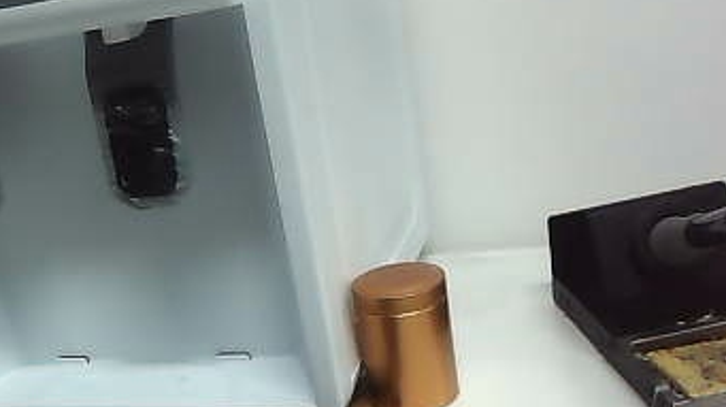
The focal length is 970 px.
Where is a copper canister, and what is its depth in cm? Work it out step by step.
Pixel: (399, 299)
Endpoints: (359, 345), (449, 333)
Size in the image = √((449 - 359)² + (345 - 333)²) = 91 px
Physical size ≈ 4.3 cm
Depth = focal length × physical size / size in the image = 970 × 4.3 / 91 = 45.8 cm
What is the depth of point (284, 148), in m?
0.408
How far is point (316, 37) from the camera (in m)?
0.435
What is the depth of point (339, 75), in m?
0.464
